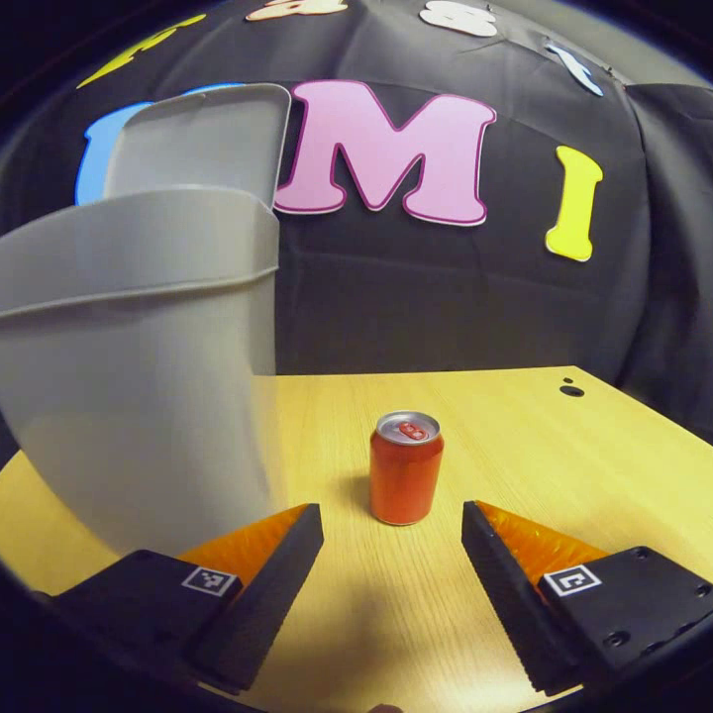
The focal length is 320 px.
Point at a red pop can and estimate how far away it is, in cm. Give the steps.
Position in the image: (406, 468)
Opposite edges: (369, 468), (440, 468)
Apparent span = 440 - 369 = 71 px
Actual span ≈ 6.0 cm
Depth = focal length × actual span / apparent span = 320 × 6.0 / 71 = 27.0 cm
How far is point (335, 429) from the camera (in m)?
0.44
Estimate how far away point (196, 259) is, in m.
0.10
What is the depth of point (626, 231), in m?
0.54
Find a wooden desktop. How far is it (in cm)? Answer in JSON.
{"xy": [571, 465], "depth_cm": 37.2}
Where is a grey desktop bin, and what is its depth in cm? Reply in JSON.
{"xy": [126, 366], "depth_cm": 9.5}
